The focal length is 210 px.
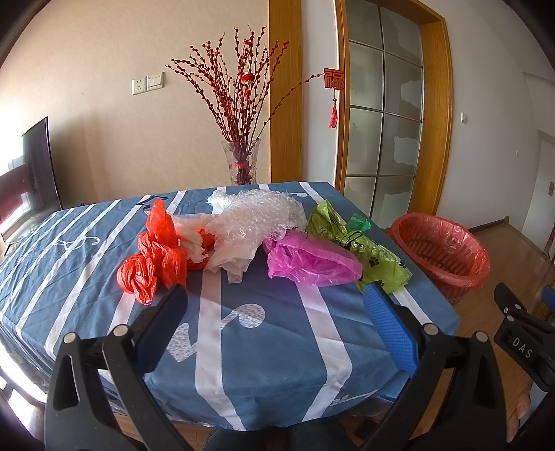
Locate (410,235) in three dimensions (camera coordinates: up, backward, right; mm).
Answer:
(-23, -515, 378)

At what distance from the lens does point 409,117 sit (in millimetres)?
1303

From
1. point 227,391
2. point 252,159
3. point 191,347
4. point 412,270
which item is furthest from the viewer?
point 252,159

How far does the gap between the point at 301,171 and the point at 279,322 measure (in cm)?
94.7

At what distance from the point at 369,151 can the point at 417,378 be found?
5.330ft

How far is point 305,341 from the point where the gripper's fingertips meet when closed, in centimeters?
12.3

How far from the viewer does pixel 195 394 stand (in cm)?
15.3

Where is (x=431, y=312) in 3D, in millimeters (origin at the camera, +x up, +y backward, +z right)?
(-119, -220, 216)

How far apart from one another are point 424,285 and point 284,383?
0.253 meters

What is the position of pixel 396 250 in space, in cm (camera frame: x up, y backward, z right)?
(-4.4, -35.3, 22.7)

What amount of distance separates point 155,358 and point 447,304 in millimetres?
351

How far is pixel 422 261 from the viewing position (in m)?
0.333

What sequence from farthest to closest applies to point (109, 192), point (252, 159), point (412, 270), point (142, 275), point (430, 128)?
point (430, 128), point (109, 192), point (252, 159), point (412, 270), point (142, 275)

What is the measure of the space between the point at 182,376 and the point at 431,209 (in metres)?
1.885

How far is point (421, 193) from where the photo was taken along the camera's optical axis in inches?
59.33

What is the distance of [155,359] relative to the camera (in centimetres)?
6.5

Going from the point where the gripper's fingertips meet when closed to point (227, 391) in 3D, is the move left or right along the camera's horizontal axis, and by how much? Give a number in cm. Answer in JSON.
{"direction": "left", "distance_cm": 4.7}

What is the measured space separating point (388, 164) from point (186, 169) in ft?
4.746

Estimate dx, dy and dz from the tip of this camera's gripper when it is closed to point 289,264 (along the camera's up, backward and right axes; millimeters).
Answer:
(-12, -127, 17)

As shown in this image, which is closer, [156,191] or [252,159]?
[252,159]

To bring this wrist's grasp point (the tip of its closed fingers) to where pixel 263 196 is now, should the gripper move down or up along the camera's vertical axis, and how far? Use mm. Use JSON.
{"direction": "up", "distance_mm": 92}

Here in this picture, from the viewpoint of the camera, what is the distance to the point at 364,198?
1590mm

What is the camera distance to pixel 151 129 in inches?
32.83

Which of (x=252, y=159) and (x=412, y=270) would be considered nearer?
(x=412, y=270)

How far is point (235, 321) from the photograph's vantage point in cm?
23.1

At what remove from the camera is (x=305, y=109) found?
929 mm

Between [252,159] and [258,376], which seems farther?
[252,159]
